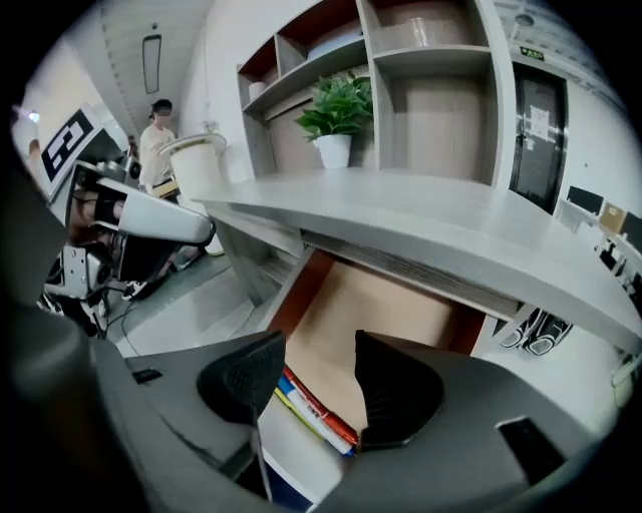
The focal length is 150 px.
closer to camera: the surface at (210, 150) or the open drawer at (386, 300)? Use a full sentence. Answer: Comparing the surface at (210, 150) with the open drawer at (386, 300), the nearer to the camera is the open drawer at (386, 300).
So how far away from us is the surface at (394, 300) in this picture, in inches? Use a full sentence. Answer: From where the picture was taken, the surface at (394, 300) is about 6.3 in away.
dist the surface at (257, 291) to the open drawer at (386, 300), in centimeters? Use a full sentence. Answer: The actual distance between the surface at (257, 291) and the open drawer at (386, 300) is close to 88.6 cm.
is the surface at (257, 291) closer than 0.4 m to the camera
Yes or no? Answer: no
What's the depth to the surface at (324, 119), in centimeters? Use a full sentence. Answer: Measured from the camera, the surface at (324, 119) is 33.5 cm away.
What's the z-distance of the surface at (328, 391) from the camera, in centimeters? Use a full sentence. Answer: In this image, the depth of the surface at (328, 391) is roughly 14.4 cm.
